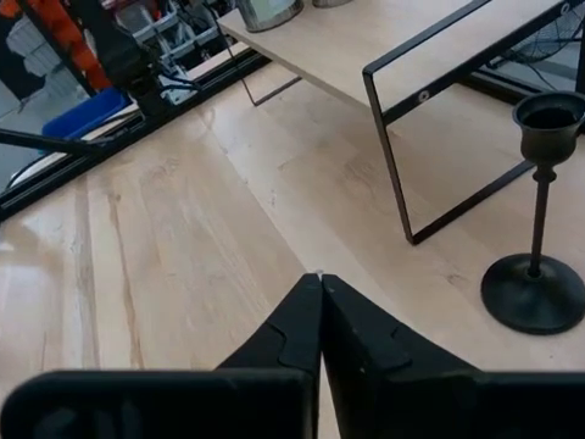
Along the camera's viewing axis, pixel (257, 185) is 524 millimetres out.
Ranking pixel (84, 161) and pixel (179, 38) by depth, the farther comes out as pixel (179, 38).
From the look of it, pixel (490, 151) is 426 millimetres from the camera.
From the camera's viewpoint, the farther of pixel (237, 264) and pixel (148, 251) is pixel (148, 251).
The estimated depth of pixel (345, 422) from the camera is 79 millimetres.
Taking depth into account, pixel (490, 151) and pixel (237, 264) are 300 millimetres apart.
